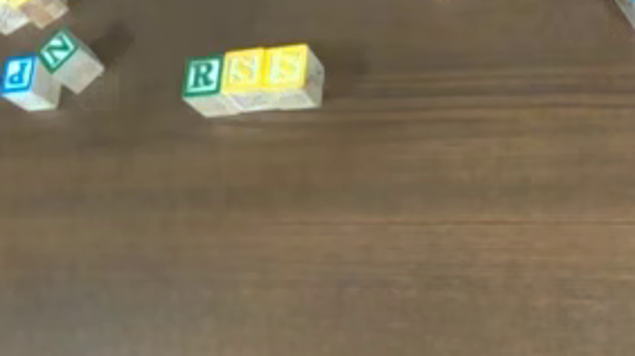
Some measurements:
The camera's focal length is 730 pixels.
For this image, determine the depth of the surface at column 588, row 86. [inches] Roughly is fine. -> ~17 in
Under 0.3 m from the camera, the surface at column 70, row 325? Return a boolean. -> False
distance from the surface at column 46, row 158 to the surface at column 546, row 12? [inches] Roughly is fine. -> ~15 in
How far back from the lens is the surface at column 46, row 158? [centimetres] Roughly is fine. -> ~59 cm
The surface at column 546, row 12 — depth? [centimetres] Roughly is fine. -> ~47 cm
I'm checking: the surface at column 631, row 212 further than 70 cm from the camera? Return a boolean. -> False
